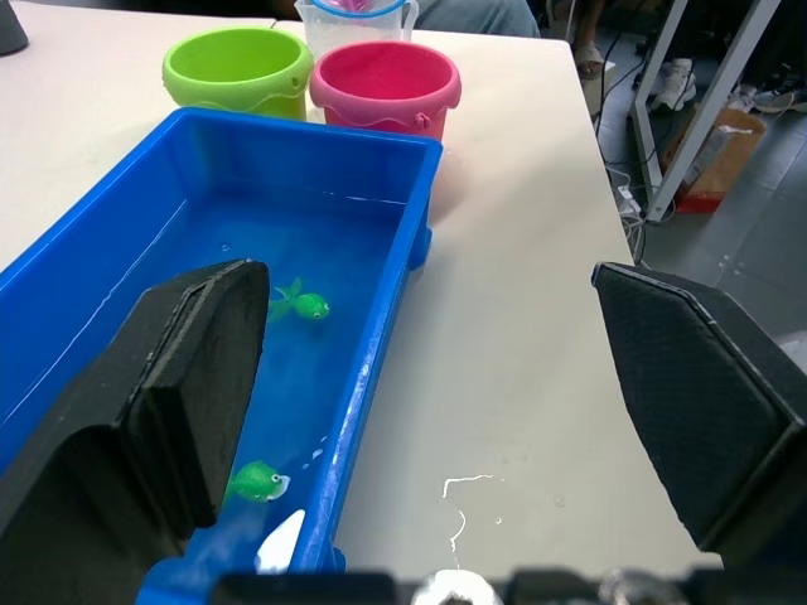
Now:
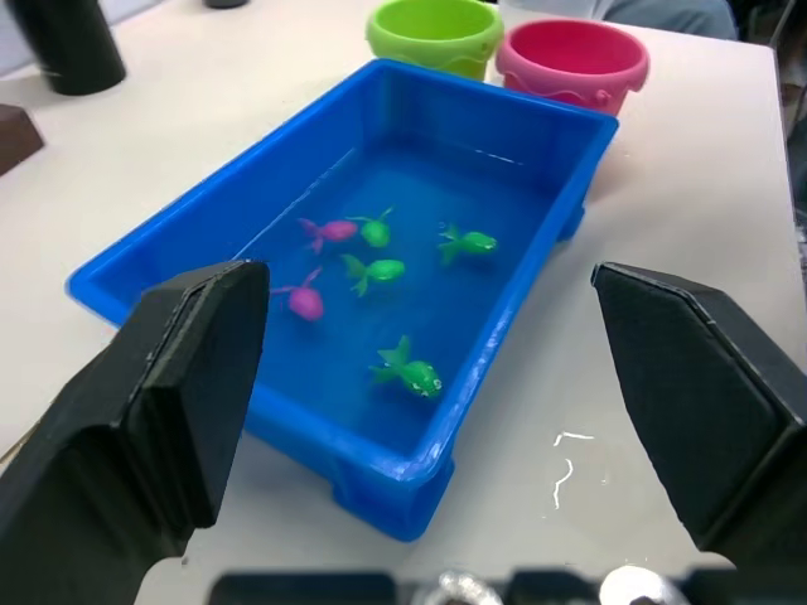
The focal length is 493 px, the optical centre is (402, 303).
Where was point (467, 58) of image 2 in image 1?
[278, 96]
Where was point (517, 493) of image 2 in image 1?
[415, 562]
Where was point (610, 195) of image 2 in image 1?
[454, 210]
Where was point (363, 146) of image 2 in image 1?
[186, 205]
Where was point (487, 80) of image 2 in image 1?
[306, 113]
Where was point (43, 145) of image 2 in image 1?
out of view
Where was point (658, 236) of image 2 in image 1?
[504, 244]
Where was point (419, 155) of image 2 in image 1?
[250, 204]
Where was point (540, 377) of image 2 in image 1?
[416, 425]
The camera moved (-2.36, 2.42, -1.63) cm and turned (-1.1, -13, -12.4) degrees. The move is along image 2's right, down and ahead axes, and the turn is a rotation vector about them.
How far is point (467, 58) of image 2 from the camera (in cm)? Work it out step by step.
In image 1: (278, 96)
Lens distortion: small
With the camera's turn undone = (278, 96) rotated by (1.1, 13, 12.4) degrees = (438, 80)
Parallax in x = 438 - 467 = -29 px
Pixels from centre = 438 - 402 = 36 px
Depth = (focal length * move right - pixels from centre * move ahead) / parallax = (493 * (-2.36) - 36 * (-1.63)) / (-29) = (-1163.48 - (-58.68)) / (-29) = -1104.8 / (-29) = 38.1 cm
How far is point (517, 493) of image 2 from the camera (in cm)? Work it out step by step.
In image 1: (415, 562)
Lens distortion: small
With the camera's turn undone = (415, 562) rotated by (1.1, 13, 12.4) degrees = (471, 564)
Parallax in y = 564 - 493 = 71 px
Pixels from centre = 564 - 303 = 261 px
Depth = (focal length * move down - pixels from centre * move ahead) / parallax = (493 * 2.42 - 261 * (-1.63)) / 71 = (1193.06 - (-425.43)) / 71 = 1618.49 / 71 = 22.8 cm
